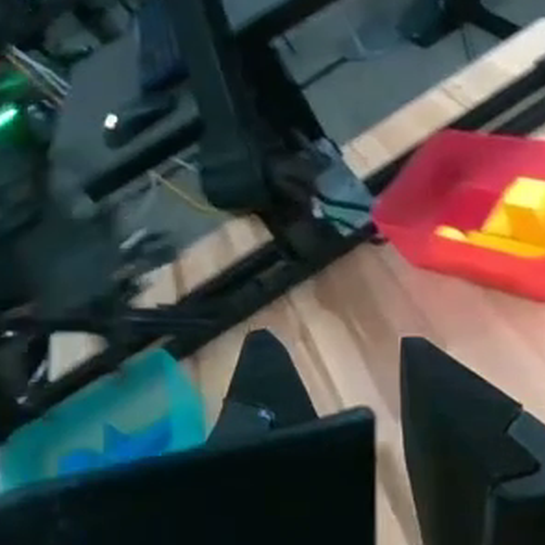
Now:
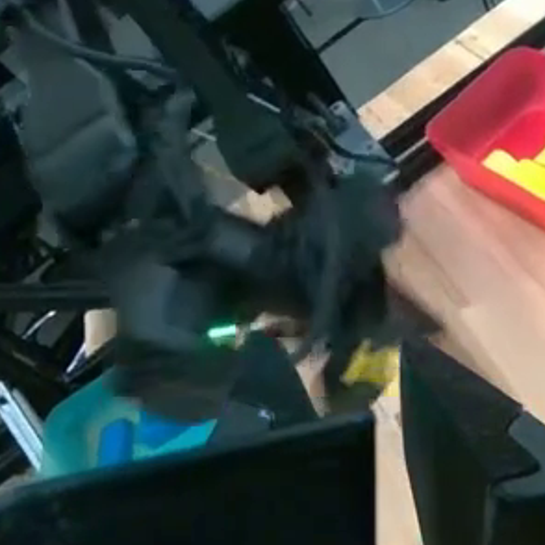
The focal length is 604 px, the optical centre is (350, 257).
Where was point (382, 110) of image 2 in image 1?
[366, 149]
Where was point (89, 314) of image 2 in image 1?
[54, 337]
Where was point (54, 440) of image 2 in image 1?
[13, 464]
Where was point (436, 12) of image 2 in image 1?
[419, 57]
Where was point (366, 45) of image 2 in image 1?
[348, 85]
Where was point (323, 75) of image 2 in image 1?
[306, 110]
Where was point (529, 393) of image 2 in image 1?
hidden
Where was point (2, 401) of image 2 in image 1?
out of view
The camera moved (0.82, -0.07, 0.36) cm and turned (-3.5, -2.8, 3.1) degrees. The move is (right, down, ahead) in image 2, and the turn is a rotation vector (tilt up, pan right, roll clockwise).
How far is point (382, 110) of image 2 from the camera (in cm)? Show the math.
In image 1: (366, 149)
Lens distortion: small
With the camera's turn undone = (366, 149) rotated by (3.5, 2.8, -3.1) degrees = (389, 109)
Parallax in x = 389 - 382 = 7 px, too small to triangulate
Depth: about 74.3 cm
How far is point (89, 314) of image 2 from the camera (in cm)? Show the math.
In image 1: (54, 337)
Lens distortion: small
With the camera's turn undone = (54, 337) rotated by (3.5, 2.8, -3.1) degrees = (95, 313)
Parallax in x = 95 - 89 = 6 px, too small to triangulate
Depth: about 80.7 cm
